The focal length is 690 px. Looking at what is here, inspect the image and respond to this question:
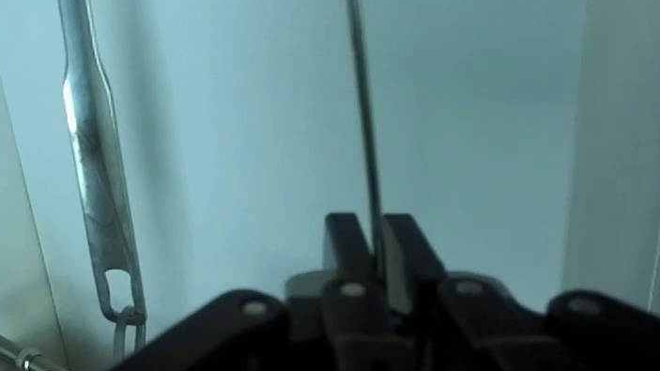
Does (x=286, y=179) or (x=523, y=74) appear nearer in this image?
(x=523, y=74)

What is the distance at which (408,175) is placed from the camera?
0.891 ft

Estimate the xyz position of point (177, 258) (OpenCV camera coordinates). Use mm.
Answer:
(-80, 39, 355)

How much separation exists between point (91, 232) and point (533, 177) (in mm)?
167

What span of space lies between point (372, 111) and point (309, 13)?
0.045 m

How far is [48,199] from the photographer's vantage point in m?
0.390

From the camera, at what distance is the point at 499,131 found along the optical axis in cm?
24.7

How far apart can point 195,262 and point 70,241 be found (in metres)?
0.097

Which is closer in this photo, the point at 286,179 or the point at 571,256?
the point at 571,256

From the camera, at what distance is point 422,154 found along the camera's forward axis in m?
0.265

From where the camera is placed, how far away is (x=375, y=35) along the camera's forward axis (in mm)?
255

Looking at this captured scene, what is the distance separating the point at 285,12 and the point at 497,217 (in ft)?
0.364

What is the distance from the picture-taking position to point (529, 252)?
0.851 ft

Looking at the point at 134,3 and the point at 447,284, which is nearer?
the point at 447,284

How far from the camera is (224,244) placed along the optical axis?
33.5 centimetres

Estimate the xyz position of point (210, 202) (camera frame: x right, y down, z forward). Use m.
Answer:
(-0.058, 0.008, 0.329)

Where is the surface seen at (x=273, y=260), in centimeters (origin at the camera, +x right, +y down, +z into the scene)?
(-2.7, 3.5, 32.4)

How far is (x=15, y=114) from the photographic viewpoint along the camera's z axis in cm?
37.6

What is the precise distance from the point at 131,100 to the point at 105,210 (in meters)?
0.083

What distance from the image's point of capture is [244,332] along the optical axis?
0.111 meters

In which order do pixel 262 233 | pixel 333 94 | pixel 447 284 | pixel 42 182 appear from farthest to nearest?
pixel 42 182, pixel 262 233, pixel 333 94, pixel 447 284

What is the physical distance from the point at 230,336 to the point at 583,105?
169mm

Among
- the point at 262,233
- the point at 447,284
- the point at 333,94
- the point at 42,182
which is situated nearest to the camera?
the point at 447,284
